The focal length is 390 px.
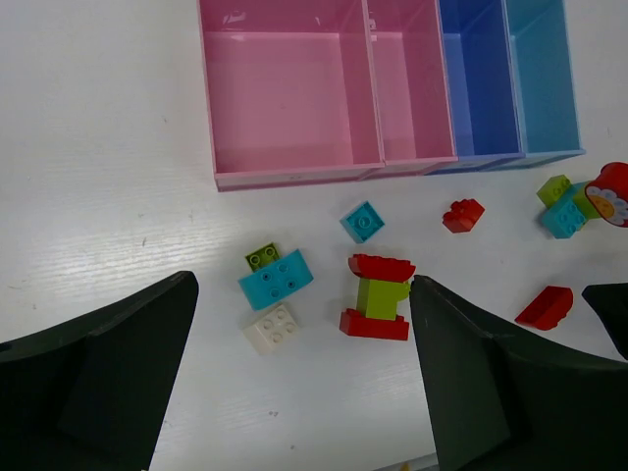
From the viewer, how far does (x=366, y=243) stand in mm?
415

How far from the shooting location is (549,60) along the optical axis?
418 mm

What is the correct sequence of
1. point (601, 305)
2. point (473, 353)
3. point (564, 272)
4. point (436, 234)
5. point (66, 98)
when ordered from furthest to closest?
point (564, 272)
point (436, 234)
point (66, 98)
point (601, 305)
point (473, 353)

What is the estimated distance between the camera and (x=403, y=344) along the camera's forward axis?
0.419 metres

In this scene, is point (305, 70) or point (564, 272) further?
point (564, 272)

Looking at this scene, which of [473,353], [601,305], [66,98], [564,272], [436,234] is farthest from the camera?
[564,272]

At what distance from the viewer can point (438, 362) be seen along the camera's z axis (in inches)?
4.39

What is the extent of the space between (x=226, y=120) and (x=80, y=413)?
1.135ft

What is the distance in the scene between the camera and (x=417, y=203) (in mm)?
429

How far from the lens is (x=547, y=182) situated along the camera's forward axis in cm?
46.6

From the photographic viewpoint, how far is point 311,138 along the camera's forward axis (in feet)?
1.324

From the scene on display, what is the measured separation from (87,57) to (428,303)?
0.398 metres

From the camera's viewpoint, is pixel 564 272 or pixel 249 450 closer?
pixel 249 450

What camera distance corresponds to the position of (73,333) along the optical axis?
8.6 cm

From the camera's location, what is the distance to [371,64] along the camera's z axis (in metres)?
0.348

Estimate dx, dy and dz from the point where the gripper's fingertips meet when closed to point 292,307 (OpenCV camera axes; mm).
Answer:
(-16, 53, 245)

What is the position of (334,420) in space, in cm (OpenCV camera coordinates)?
(2.1, 18.9, 39.9)

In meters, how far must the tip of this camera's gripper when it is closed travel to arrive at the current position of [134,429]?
0.072

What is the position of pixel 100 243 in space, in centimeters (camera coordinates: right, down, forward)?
(-20.0, 0.4, 35.8)

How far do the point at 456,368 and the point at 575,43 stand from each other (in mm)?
565

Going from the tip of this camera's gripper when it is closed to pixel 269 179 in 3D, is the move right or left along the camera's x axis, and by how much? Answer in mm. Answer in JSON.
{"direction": "left", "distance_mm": 35}

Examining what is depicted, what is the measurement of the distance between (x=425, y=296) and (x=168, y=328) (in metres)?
0.083

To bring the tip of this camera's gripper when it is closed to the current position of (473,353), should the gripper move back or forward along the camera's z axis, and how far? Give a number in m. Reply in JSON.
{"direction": "back", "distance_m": 0.063}

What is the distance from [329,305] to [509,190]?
0.257 m

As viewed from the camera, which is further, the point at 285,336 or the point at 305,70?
the point at 305,70

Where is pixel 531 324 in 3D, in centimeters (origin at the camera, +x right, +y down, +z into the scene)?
(24.4, 9.6, 42.9)

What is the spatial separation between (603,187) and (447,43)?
0.754 ft
